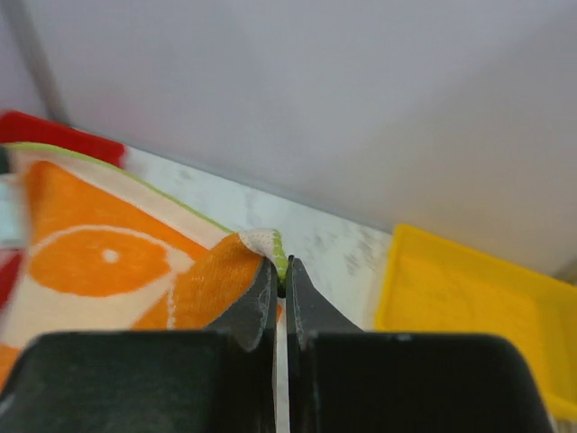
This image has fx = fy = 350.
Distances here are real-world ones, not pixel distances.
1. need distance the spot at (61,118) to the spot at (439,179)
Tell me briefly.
Best guess: 88.7 cm.
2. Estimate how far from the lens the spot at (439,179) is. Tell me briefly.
Depth: 65.8 cm.
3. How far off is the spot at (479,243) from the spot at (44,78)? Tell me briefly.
About 101.9 cm apart.
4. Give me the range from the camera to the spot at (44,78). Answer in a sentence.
I'd estimate 78.7 cm.
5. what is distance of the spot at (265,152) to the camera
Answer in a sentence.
I'd estimate 74.2 cm.
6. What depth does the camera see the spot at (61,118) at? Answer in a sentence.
It's 86.5 cm away.
